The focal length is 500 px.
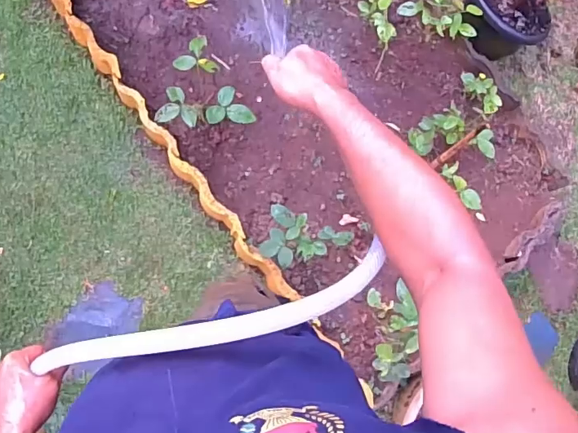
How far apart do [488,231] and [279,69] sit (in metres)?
1.25

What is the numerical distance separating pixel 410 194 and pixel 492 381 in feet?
0.68

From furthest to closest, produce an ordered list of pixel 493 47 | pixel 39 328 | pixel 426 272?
pixel 493 47, pixel 39 328, pixel 426 272

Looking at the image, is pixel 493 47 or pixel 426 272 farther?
pixel 493 47

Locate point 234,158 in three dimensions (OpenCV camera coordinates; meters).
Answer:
(-0.162, -0.174, 1.501)

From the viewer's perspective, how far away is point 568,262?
1.75 m

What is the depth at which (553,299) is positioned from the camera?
169.2 centimetres

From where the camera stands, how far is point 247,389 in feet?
1.18

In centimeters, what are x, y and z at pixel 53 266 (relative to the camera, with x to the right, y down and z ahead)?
(-71.5, 16.6, 141.8)

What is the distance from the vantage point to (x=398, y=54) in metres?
1.66

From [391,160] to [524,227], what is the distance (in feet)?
4.41

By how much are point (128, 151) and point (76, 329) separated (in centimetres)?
58.6

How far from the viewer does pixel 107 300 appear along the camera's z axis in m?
1.43

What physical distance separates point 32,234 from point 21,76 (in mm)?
548

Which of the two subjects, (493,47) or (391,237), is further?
(493,47)

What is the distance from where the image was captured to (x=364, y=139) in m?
0.48

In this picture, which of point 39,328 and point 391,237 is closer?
point 391,237

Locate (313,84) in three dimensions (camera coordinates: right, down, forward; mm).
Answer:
(29, -143, 536)

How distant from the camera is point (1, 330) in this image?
135.9 cm

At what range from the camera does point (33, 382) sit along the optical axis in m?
0.47

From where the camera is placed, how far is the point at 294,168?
1.54 meters

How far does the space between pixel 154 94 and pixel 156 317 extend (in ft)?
2.24

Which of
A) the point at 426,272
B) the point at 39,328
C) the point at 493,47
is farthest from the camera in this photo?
the point at 493,47
